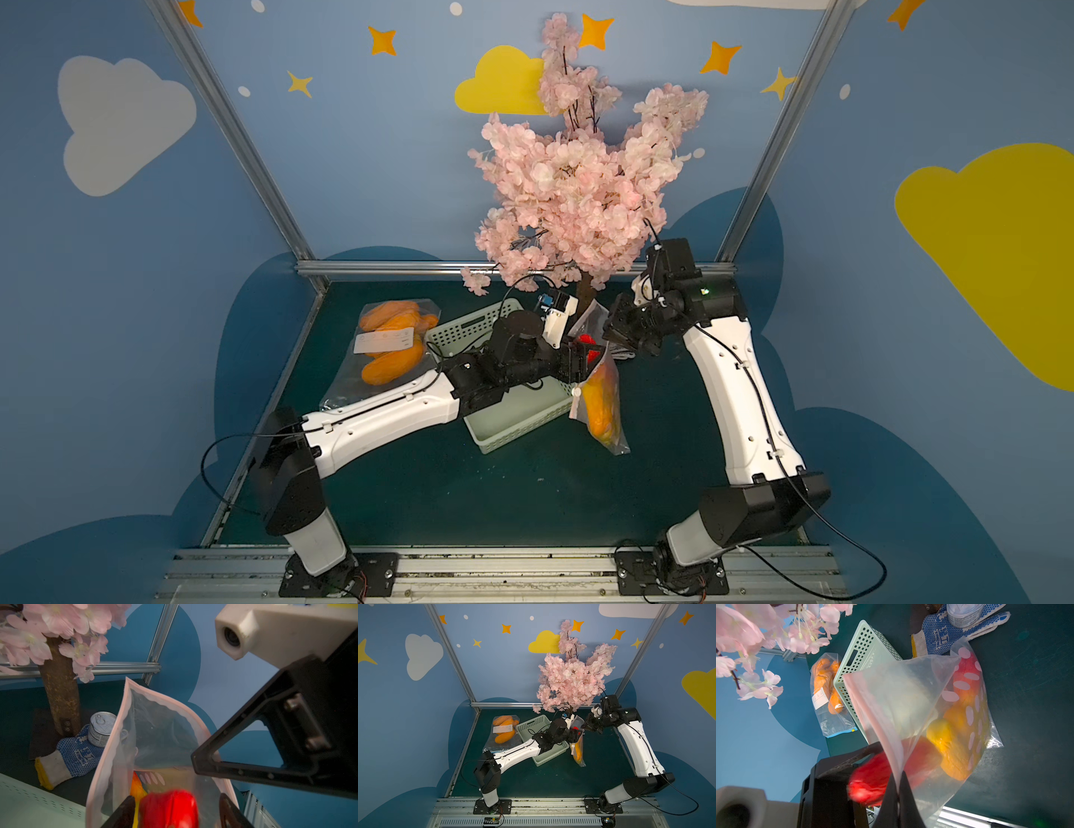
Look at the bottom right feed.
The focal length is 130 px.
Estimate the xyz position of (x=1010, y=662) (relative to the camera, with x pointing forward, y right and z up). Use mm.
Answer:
(266, 246, 92)

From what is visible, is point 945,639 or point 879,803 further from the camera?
point 945,639

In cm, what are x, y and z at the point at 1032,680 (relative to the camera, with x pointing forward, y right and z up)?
(25.3, 27.8, 5.3)

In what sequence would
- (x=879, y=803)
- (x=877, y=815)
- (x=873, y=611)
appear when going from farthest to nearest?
1. (x=873, y=611)
2. (x=879, y=803)
3. (x=877, y=815)

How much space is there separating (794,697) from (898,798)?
0.854 metres

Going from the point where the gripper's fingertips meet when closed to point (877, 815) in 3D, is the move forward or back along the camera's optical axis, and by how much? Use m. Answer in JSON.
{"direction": "back", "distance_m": 0.034}

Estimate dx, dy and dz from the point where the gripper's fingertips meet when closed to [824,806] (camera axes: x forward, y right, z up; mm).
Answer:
(17, -64, -31)

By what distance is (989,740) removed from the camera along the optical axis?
0.994ft

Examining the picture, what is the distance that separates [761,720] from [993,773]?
3.065 ft

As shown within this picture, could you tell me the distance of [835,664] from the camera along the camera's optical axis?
502 mm

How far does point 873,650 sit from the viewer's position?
17.88 inches

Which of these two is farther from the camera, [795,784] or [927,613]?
[795,784]

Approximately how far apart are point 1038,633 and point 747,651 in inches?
17.92

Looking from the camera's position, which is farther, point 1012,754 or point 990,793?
point 990,793

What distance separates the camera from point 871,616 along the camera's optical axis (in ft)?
1.436

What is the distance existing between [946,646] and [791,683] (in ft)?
2.647

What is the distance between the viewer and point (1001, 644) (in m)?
0.269

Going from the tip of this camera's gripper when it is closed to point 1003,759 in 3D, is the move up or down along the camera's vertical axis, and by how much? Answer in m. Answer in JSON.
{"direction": "down", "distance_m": 0.064}

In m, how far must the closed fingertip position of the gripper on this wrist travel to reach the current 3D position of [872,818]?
0.686

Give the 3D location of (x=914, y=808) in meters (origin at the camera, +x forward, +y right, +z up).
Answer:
(0.064, 0.010, -0.047)

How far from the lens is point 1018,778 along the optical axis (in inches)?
11.41

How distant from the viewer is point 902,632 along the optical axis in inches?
15.15

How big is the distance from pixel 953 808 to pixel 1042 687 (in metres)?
0.369

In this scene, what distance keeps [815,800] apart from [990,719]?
35.5 centimetres

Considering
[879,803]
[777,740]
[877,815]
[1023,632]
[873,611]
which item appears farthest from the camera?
[777,740]

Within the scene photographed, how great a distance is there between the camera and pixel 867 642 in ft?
1.408

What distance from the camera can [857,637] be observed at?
1.292ft
